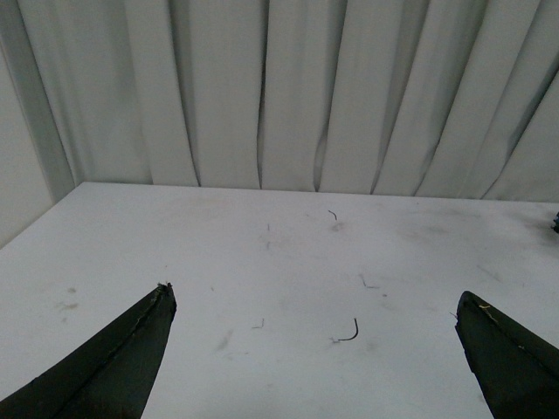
(1) How far does the camera sit from point (361, 121)? Tell me briefly.
Solution: The depth at point (361, 121) is 602mm.
(2) Point (299, 78) farther than point (167, 318) by? Tell me briefly.
Solution: The difference in camera distance, point (299, 78) minus point (167, 318), is 467mm.
(3) I'm wondering how far point (504, 121) is from point (167, 318). Tell me briefly.
Solution: Measured in 3D, the distance from point (167, 318) to point (504, 121) is 677mm.
(4) From the camera, how far is point (349, 223)? Tell me briefly.
Solution: In this image, the depth of point (349, 223) is roughly 614mm.
